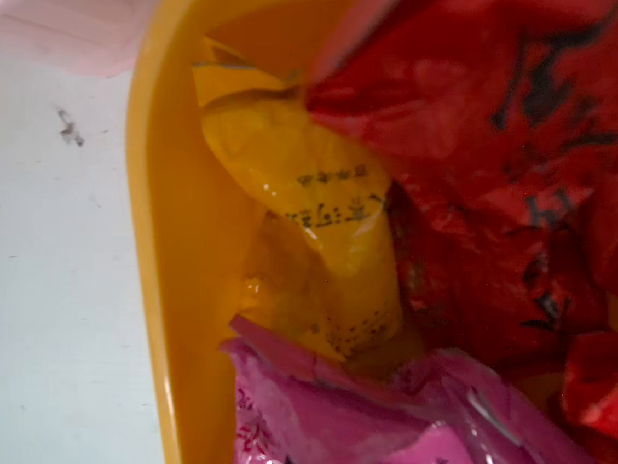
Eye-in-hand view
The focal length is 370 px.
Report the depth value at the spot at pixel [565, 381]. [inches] 3.9 inches
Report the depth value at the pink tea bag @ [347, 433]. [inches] 2.8 inches
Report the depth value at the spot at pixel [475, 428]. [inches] 3.4 inches
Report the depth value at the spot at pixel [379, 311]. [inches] 4.2 inches
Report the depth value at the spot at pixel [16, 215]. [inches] 6.6 inches
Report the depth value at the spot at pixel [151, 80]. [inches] 3.1 inches
